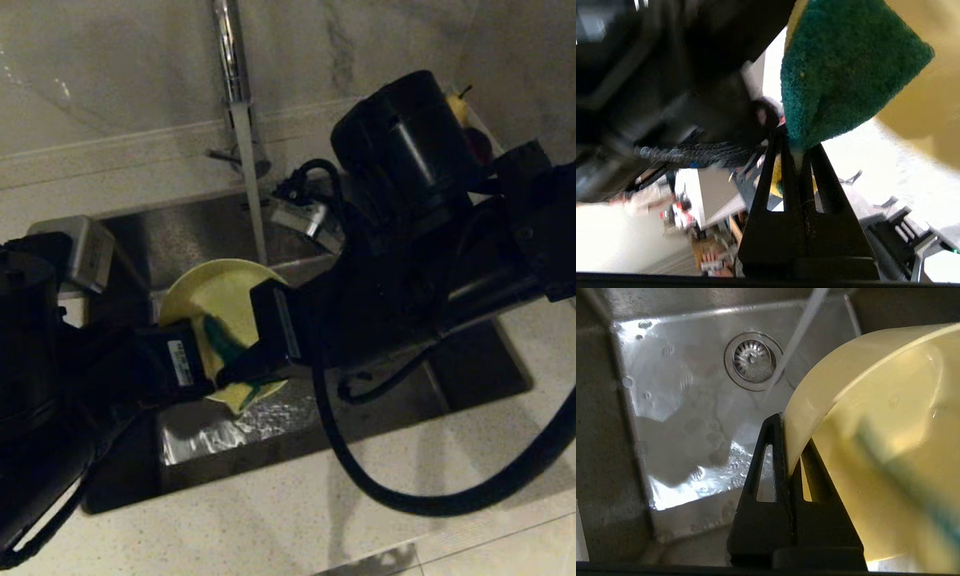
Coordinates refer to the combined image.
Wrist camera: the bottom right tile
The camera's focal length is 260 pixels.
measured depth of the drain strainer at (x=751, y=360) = 50 cm.
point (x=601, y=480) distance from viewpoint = 27 cm.
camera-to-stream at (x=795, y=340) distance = 52 cm.
